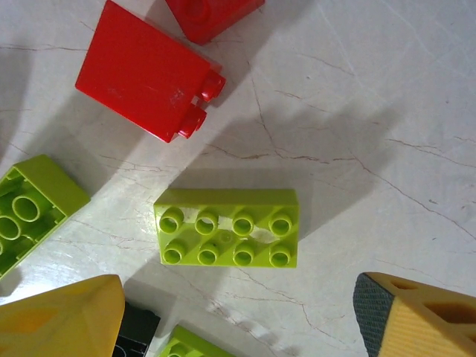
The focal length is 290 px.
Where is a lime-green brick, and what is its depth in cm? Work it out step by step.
Position in the image: (226, 227)
Edges: (156, 227), (298, 228)
Span in the image = √((298 - 156)² + (228 - 227)²) = 142 px
Physical span ≈ 6.2 cm
Depth = focal length × physical span / span in the image = 290 × 6.2 / 142 = 12.7 cm
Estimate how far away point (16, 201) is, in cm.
13.2
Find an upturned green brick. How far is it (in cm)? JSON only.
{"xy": [33, 208], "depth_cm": 13.6}
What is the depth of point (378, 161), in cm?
13.2
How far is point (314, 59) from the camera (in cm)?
12.0
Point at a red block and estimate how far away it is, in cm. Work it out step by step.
Position in the image: (145, 93)
Edges: (91, 43), (205, 112)
Span in the image = √((205 - 91)² + (112 - 43)²) = 133 px
Physical span ≈ 4.6 cm
Depth = focal length × physical span / span in the image = 290 × 4.6 / 133 = 10.0 cm
